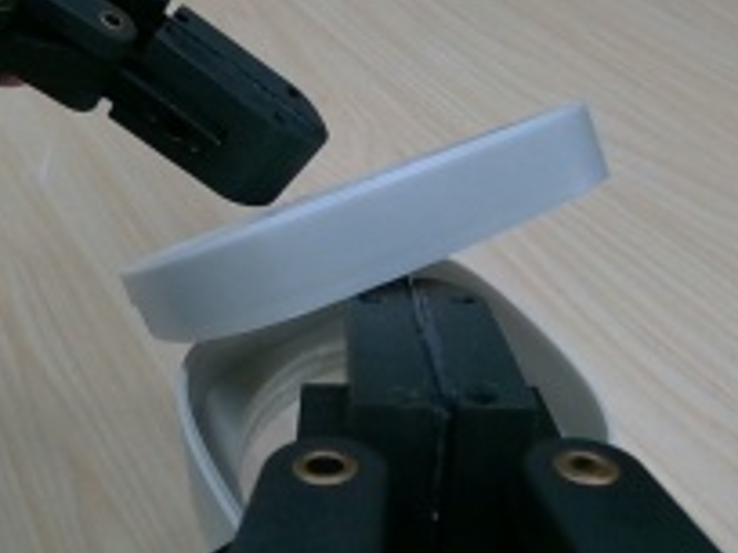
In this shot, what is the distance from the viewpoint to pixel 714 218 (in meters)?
0.352

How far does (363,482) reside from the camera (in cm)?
6.9

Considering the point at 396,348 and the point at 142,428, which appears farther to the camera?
the point at 142,428

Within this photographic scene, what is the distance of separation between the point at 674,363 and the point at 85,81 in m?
0.231

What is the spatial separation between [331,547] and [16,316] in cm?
26.2

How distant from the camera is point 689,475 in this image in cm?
26.0

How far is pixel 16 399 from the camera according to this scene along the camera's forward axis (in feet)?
0.865

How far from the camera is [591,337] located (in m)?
0.300

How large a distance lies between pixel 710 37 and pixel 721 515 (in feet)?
1.033

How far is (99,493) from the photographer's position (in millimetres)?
242

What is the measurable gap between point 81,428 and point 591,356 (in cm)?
18.3

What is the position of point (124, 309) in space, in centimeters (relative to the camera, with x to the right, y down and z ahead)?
(-9.2, 1.2, 29.4)

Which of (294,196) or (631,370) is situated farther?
(294,196)

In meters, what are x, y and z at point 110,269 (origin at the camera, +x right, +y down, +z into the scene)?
(-0.102, -0.003, 0.307)

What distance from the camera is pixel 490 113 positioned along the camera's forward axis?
39.7 centimetres

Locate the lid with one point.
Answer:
(374, 222)

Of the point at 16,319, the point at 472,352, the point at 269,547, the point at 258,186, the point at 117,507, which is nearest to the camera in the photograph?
the point at 269,547

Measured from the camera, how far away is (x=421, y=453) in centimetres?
7.8
